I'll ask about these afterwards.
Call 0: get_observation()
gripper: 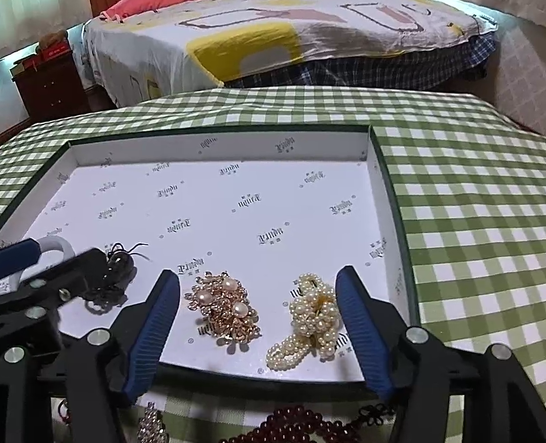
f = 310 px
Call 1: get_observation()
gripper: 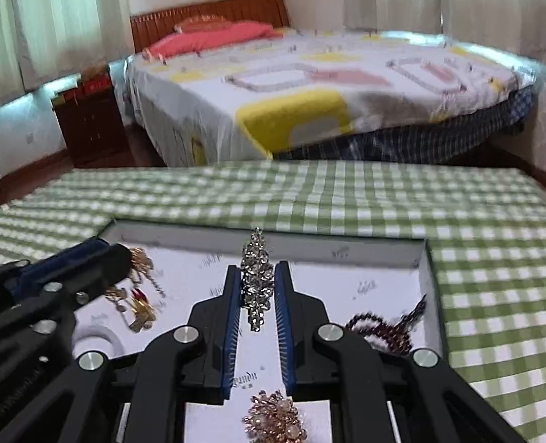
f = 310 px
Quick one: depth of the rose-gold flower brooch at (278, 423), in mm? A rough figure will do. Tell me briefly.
Around 161 mm.
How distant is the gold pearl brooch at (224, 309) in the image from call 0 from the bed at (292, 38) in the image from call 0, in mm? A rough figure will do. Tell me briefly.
517 mm
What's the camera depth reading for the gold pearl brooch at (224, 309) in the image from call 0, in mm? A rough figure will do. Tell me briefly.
Roughly 168 mm from the viewpoint.
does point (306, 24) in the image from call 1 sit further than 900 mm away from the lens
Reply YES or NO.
YES.
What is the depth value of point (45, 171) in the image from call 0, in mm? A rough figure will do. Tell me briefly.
Close to 264 mm.
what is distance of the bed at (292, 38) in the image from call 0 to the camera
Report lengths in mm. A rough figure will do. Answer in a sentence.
It's about 504 mm away.
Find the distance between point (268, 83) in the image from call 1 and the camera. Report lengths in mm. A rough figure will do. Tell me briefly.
Around 621 mm.
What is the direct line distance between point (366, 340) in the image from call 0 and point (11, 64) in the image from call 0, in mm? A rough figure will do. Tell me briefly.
Looks like 2655 mm.
